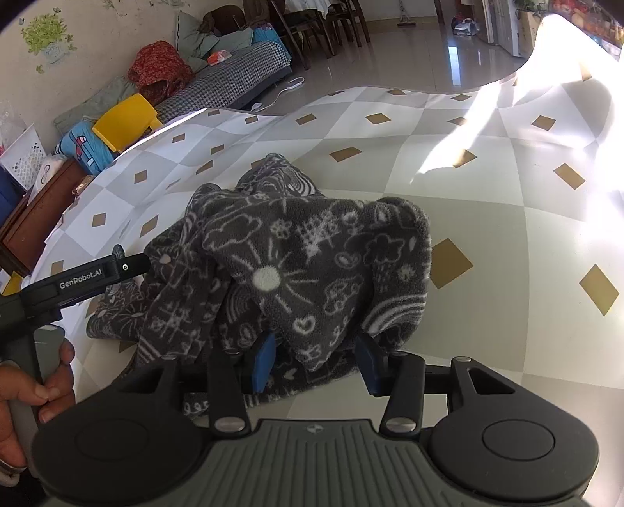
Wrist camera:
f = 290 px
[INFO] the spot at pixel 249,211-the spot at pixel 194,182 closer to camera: The spot at pixel 249,211
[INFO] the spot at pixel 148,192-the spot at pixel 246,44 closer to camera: The spot at pixel 148,192
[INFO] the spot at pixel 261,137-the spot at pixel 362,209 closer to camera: The spot at pixel 362,209
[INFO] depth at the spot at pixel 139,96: 88.1 cm
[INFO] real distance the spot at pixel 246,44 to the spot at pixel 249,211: 222.0 cm
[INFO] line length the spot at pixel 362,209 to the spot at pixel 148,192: 77.1 cm
